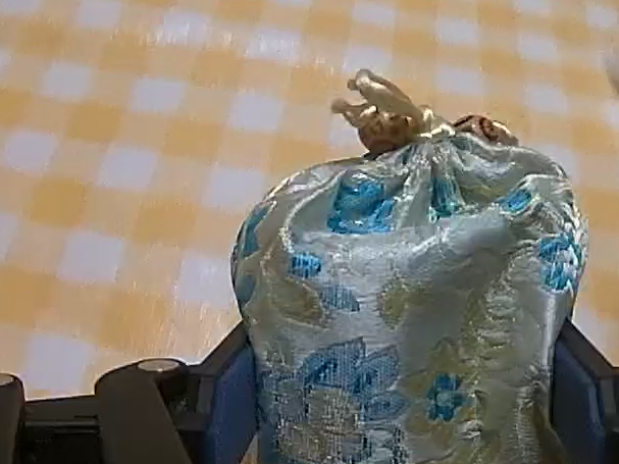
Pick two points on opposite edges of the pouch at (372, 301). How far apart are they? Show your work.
Actual span: about 5.7 cm
Edges: (234, 289), (568, 319)
Span in pixels = sqrt((568 - 234)^2 + (319 - 289)^2) = 335 px
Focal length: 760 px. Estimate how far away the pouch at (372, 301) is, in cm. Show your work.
Depth = focal length * actual span / span in pixels = 760 * 5.7 / 335 = 12.9 cm
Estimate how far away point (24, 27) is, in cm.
29.3
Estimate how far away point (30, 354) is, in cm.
19.9
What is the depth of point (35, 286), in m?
0.215
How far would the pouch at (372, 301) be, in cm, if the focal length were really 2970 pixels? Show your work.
Depth = focal length * actual span / span in pixels = 2970 * 5.7 / 335 = 50.5 cm
